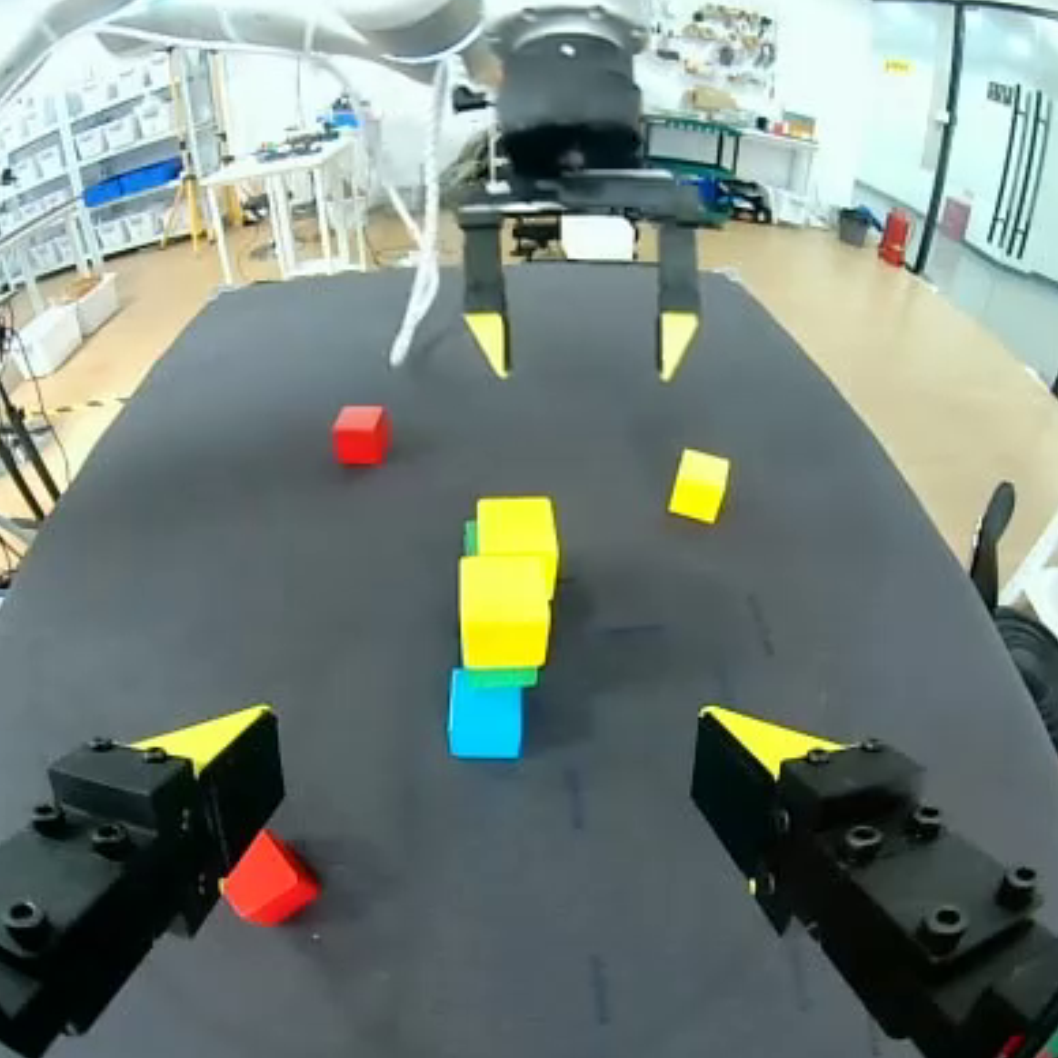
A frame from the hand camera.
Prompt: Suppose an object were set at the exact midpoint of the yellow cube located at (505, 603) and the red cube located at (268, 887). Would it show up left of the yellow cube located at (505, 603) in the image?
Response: yes

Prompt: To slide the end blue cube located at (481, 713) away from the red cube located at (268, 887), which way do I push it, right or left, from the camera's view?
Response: right

